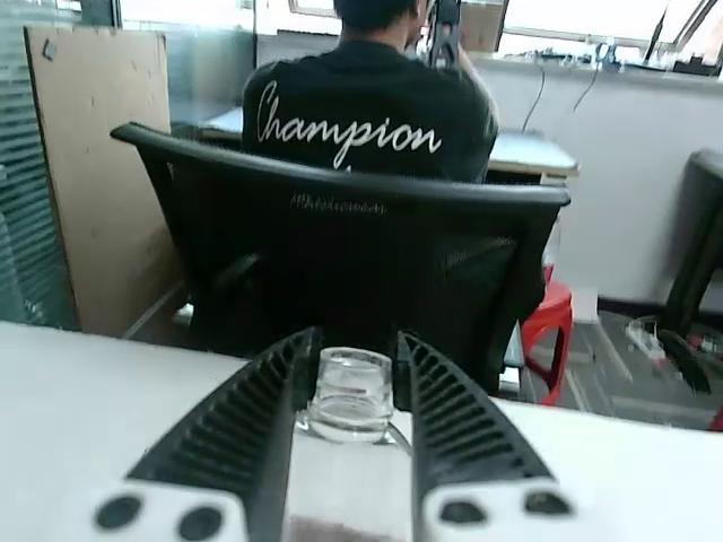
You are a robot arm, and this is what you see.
[request] From where this photo was taken, how far away is the point at 656,323?
[reply] 2.14 m
[request] The point at 499,76 and the point at 415,270: which one is nearer to the camera?
[reply] the point at 415,270
[request] Estimate depth: the point at 555,43.
[reply] 1.95 m
[request] What is the distance between the point at 700,331 and the point at 621,157, measured point to point?
[reply] 0.79 m
[request] Depth of the point at 700,331 from the viewer?
[reply] 2.08 m
[request] Estimate the camera's range to the point at 573,212.
[reply] 2.08 m
